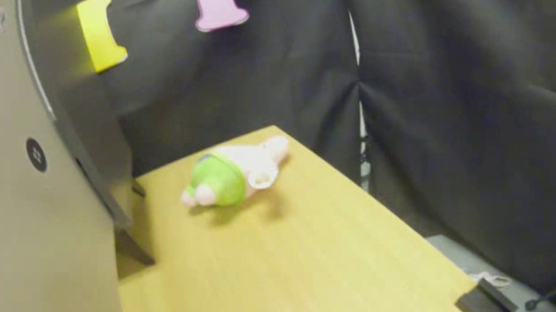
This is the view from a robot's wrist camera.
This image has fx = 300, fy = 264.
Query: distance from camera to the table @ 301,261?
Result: 35.7 cm
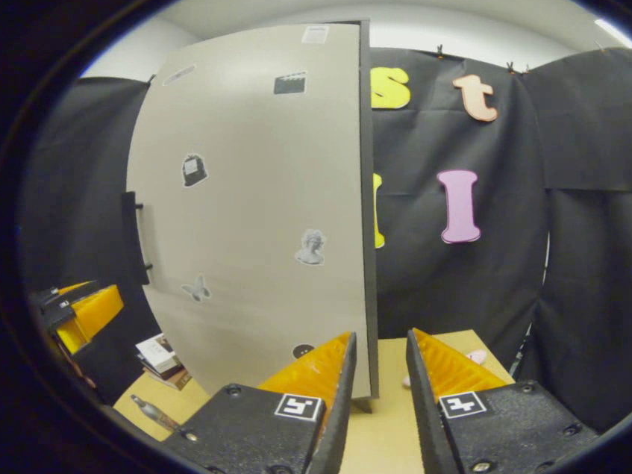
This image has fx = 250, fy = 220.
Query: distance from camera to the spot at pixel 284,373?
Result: 9.6 cm
